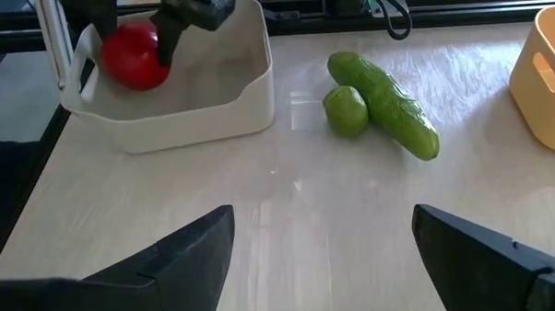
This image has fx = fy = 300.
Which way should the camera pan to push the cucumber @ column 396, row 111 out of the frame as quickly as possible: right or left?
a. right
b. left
b. left
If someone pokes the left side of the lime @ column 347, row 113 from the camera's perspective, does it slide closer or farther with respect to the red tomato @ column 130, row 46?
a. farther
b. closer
a. farther
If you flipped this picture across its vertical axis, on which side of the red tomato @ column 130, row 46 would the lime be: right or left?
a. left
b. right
a. left
